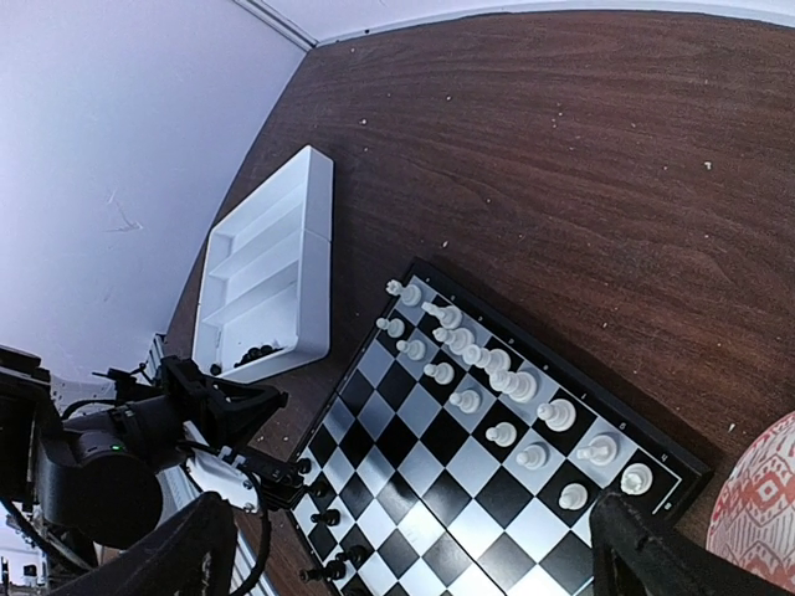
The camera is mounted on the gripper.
Question: Distance between end-effector fingertips and the board at (451, 518)? (Unit: cm) Reply in plain English.
Answer: The gap is 20.1 centimetres.

